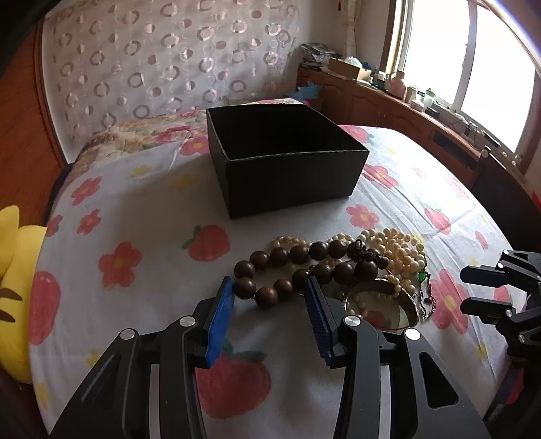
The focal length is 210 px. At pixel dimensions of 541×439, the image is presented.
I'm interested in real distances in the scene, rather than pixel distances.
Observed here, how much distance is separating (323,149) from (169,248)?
0.618ft

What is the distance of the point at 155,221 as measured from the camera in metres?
0.165

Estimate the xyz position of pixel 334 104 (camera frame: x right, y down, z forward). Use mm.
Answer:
(562, -1107, 1527)

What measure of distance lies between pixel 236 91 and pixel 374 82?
127.9cm

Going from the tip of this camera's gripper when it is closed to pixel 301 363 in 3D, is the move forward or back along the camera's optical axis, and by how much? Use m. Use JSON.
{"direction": "back", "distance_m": 0.027}

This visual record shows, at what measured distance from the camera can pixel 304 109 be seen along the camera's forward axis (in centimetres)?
22.8

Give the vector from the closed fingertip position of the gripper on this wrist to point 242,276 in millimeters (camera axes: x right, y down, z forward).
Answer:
(-18, -5, 0)

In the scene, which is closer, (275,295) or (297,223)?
(275,295)

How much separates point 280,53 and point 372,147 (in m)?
1.965

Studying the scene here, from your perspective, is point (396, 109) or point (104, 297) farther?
point (396, 109)

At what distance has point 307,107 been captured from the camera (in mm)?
225

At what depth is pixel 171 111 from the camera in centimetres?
153.0

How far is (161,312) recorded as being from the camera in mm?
116

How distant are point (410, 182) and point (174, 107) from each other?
1965 millimetres

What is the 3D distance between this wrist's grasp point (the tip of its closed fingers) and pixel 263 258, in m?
0.018

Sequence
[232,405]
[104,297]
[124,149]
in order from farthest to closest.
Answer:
[124,149]
[104,297]
[232,405]

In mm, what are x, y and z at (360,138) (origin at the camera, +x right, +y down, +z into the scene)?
(159, -162, 318)

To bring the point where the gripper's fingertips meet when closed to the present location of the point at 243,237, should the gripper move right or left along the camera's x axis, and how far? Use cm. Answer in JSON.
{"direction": "left", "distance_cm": 2.1}

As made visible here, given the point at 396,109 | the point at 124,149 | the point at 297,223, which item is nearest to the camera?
the point at 297,223

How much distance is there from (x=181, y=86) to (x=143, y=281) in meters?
1.947

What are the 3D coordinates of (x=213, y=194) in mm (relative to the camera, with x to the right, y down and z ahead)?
(-54, -34, 191)

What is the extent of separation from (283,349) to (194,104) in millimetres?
2055

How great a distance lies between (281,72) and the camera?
164.2 centimetres

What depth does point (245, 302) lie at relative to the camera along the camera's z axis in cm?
12.8

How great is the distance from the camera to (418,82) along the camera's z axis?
110.6 cm

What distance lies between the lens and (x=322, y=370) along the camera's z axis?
0.101 metres

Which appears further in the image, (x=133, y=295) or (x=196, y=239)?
(x=196, y=239)
